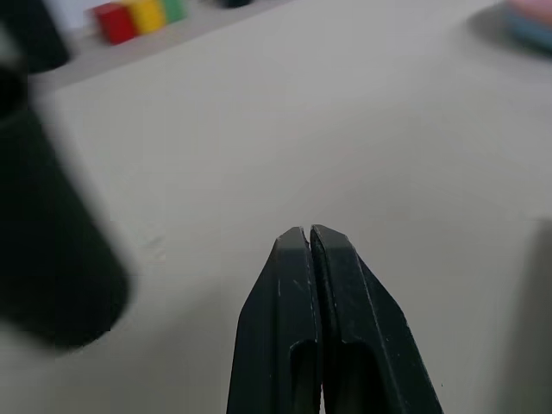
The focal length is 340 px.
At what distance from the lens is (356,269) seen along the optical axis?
0.07 meters

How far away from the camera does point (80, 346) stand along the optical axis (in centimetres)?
16.7

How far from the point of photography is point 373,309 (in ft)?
0.21

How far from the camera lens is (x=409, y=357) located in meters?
0.06

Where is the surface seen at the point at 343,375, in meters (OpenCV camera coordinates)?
(0.012, 0.030, 0.061)

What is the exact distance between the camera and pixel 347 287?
0.218 feet

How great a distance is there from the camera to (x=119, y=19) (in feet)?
1.54

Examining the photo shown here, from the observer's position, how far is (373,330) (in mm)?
60

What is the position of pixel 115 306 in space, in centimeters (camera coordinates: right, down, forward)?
(-8.0, 4.9, 16.9)

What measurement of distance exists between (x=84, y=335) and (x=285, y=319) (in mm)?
146

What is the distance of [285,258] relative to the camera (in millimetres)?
74

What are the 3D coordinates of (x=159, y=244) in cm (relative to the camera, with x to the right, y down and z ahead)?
(-7.1, 2.2, 20.5)

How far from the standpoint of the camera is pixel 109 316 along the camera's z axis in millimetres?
167
